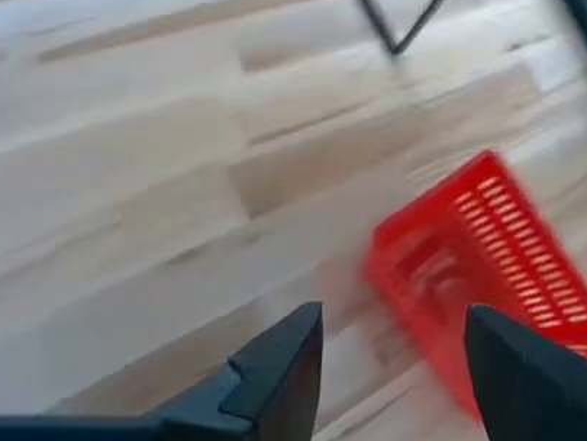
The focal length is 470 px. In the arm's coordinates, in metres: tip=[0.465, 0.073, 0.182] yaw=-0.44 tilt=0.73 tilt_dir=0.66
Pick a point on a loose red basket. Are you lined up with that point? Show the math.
Loose red basket: pixel (492, 274)
Spot straight below the gripper: (256, 363)
Offset right in the image ~ 0.166 m
Offset up in the image ~ 0.066 m
Image right, in the arm's axes = (cos(yaw), sin(yaw)) = (cos(-0.44), sin(-0.44)) = (0.905, -0.426)
Image up, in the arm's axes = (-sin(yaw), cos(yaw)) = (0.426, 0.905)
Move = offset right * image right + offset up * image up = 0.166 * (0.905, -0.426) + 0.066 * (0.426, 0.905) = (0.178, -0.011) m
Goal = tip + move = (0.465, 0.073) + (0.178, -0.011) = (0.643, 0.062) m
Length of the move = sqrt(0.178**2 + (-0.011)**2) = 0.178 m
Lined up (within 0.02 m)? 0.178 >= 0.02, so no
